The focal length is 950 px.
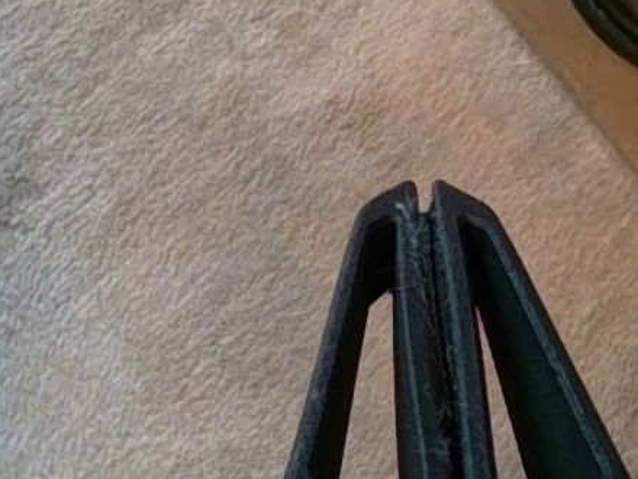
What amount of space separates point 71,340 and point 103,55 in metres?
0.208

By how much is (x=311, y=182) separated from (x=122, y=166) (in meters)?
0.136

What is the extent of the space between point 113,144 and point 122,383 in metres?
0.172

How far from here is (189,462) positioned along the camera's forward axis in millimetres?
660

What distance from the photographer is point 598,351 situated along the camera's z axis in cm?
67.2

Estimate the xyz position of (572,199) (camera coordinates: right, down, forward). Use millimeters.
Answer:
(186, -28, 692)

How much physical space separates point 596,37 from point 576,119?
0.220 feet

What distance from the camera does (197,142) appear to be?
69.6cm

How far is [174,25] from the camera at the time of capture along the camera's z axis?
710mm

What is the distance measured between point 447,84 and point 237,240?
192 millimetres

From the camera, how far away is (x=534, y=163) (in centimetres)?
69.6

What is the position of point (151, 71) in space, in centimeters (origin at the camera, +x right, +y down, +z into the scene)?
(-12.1, -12.2, 70.4)

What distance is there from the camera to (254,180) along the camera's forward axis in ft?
2.269

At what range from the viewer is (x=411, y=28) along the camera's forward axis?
711mm

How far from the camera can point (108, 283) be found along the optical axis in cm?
67.9

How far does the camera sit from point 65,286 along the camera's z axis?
67.8cm

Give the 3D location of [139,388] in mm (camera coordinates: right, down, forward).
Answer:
(-124, 105, 668)
